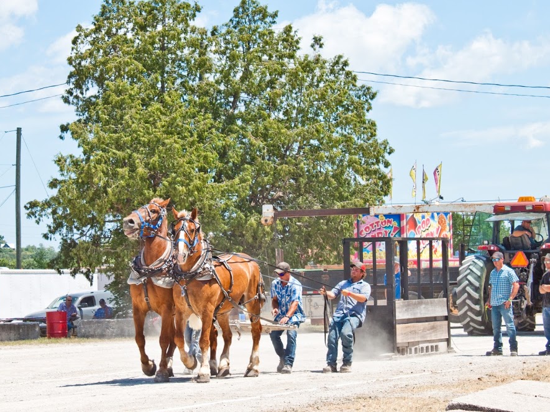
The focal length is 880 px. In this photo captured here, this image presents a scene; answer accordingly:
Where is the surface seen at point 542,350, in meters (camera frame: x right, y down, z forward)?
(5.16, 2.80, 16.84)

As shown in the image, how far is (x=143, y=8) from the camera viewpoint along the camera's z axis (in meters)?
32.4

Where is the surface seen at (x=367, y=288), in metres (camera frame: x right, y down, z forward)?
(1.46, 1.31, 13.81)

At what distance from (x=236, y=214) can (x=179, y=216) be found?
19385 mm

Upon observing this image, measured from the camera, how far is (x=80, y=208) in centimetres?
2753

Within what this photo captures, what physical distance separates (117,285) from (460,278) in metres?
14.7

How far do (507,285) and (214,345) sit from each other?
5704mm

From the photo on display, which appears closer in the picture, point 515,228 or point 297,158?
point 515,228

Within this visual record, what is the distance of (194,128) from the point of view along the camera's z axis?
3004 cm

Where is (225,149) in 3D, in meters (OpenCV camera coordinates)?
(-1.90, -2.17, 33.46)

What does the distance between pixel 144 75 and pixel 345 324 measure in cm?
2037

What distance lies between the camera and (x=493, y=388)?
9.57 meters

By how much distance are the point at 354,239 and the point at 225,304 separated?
307 cm

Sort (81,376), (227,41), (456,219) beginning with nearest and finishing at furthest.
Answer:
(81,376) → (227,41) → (456,219)

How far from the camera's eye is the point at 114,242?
97.4 feet

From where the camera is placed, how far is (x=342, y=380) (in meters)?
12.6

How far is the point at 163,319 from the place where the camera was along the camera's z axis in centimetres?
1315

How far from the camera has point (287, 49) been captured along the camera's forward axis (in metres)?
35.5

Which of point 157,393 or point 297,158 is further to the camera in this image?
point 297,158

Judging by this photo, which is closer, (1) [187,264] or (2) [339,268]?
(1) [187,264]

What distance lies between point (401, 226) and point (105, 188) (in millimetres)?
22699

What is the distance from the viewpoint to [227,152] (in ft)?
108

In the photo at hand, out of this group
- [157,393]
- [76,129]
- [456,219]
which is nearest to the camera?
[157,393]
